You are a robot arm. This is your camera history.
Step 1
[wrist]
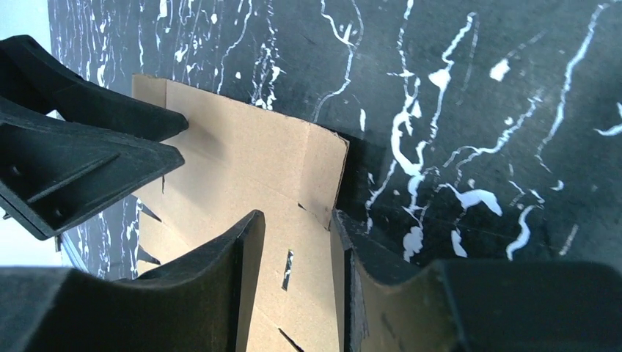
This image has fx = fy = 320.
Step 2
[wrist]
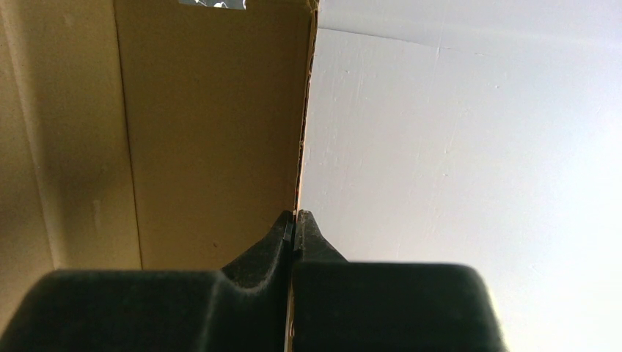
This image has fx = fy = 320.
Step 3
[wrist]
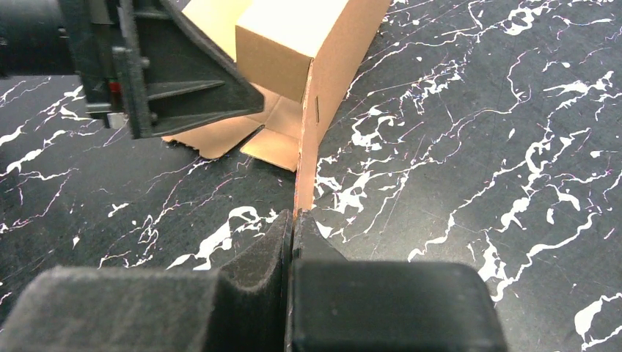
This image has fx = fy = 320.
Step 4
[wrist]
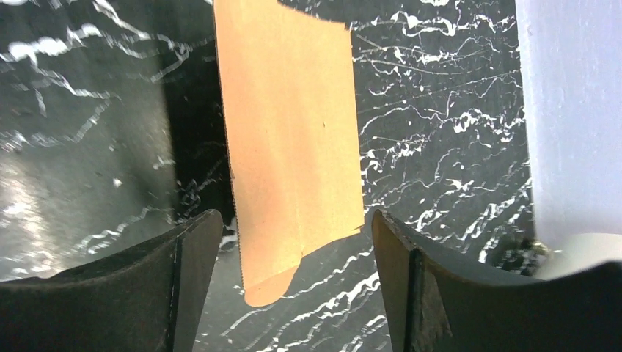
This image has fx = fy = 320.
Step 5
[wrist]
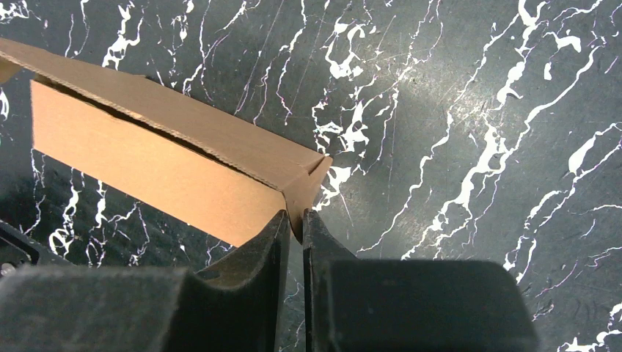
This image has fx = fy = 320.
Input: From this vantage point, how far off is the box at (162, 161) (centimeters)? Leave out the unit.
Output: 18.2
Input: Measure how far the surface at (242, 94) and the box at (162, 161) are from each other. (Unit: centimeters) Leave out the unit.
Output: 10.6
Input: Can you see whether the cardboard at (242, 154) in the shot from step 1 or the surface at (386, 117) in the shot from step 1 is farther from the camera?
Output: cardboard at (242, 154) in the shot from step 1
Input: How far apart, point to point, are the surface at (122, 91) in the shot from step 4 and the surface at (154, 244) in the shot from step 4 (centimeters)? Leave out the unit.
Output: 18.0
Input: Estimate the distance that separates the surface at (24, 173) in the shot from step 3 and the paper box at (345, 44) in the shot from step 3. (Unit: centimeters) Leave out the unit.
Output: 27.5
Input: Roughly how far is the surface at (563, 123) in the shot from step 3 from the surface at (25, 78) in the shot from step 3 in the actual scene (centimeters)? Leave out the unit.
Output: 48.5
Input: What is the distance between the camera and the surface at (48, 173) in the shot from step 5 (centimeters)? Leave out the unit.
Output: 33.0
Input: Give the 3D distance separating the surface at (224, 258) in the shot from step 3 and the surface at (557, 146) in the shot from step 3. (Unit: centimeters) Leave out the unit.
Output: 26.2
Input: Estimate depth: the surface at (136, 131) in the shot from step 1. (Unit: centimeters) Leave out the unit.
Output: 24.9
